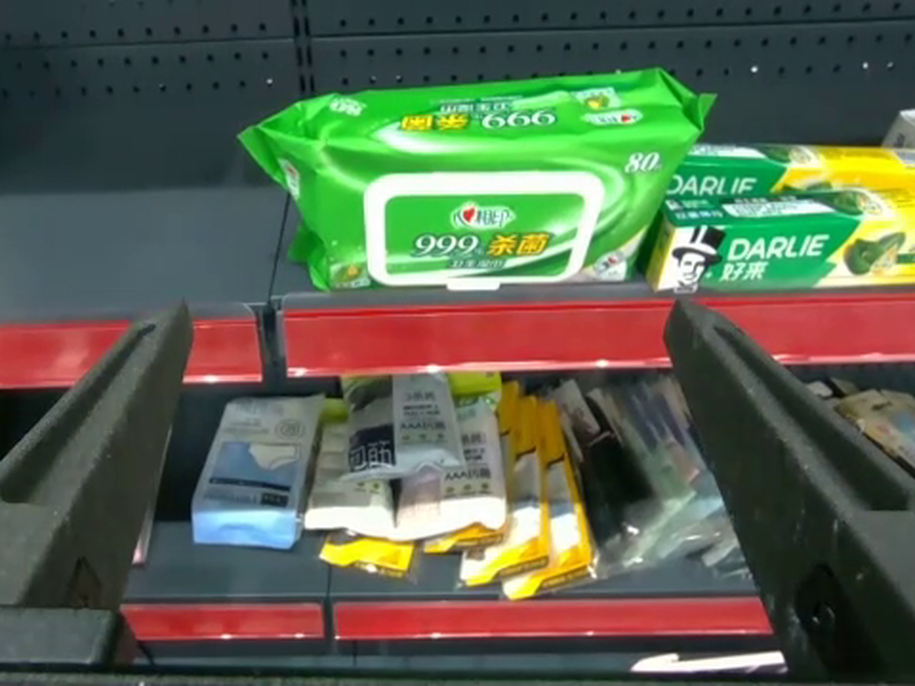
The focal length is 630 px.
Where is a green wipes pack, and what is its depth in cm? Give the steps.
Location: (473, 172)
Edge pixels: (295, 199), (675, 171)
Size in pixels = sqrt((675 - 295)^2 + (199 - 171)^2) = 381 px
Actual size: about 20.0 cm
Depth = focal length * actual size / size in pixels = 630 * 20.0 / 381 = 33.1 cm
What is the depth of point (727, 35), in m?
0.56
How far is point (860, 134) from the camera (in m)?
0.54
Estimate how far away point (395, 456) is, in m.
0.68
